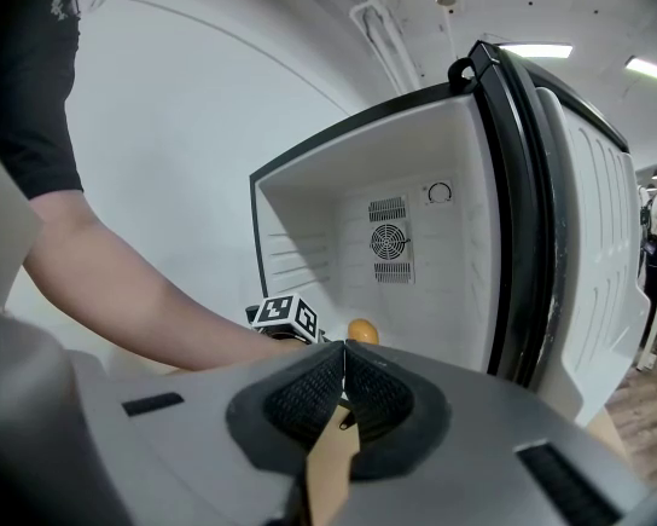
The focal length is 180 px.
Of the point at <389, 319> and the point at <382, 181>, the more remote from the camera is the point at <389, 319>.
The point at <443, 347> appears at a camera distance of 34.2 cm.
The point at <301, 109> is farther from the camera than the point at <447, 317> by 46.9 cm.
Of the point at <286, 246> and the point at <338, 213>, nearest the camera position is the point at <286, 246>.
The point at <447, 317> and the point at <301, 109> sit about 113.4 cm from each other.
